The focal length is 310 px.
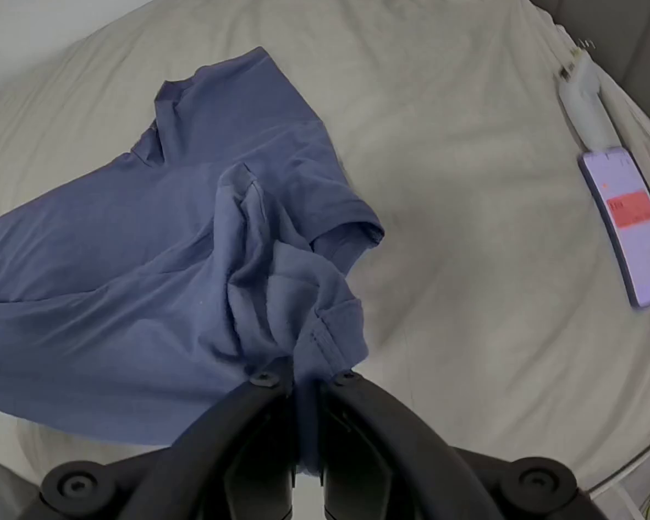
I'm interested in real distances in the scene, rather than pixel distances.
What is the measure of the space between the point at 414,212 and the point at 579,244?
0.509 feet

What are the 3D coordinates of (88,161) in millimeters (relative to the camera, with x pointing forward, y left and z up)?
(340, 332, 129)

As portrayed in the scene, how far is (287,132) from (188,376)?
232 millimetres

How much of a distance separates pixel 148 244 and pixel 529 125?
40.1cm

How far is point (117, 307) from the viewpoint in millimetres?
247

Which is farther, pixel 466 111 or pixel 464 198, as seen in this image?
pixel 466 111

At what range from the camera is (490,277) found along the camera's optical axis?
0.730 feet

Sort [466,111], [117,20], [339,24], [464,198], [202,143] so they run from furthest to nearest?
[117,20] > [339,24] > [202,143] > [466,111] > [464,198]

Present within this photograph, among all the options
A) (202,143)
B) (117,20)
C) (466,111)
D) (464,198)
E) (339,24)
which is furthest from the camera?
(117,20)

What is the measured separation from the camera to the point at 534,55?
28.2 cm

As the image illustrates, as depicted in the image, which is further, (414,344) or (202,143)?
(202,143)

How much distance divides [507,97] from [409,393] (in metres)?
0.308

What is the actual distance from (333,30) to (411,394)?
0.441 m

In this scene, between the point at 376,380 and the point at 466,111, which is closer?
the point at 376,380

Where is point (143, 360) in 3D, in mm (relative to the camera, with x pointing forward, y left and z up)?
(228, 151, -88)

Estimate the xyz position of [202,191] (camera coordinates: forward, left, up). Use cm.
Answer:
(27.4, 11.5, 6.2)

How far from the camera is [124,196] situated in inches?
11.51

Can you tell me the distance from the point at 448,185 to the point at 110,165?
1.243 ft

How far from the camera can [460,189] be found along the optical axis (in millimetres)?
249

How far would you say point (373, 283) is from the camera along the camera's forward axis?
23.7 centimetres

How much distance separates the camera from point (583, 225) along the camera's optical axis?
221 millimetres

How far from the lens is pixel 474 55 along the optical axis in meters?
0.297

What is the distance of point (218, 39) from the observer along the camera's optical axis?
15.78 inches
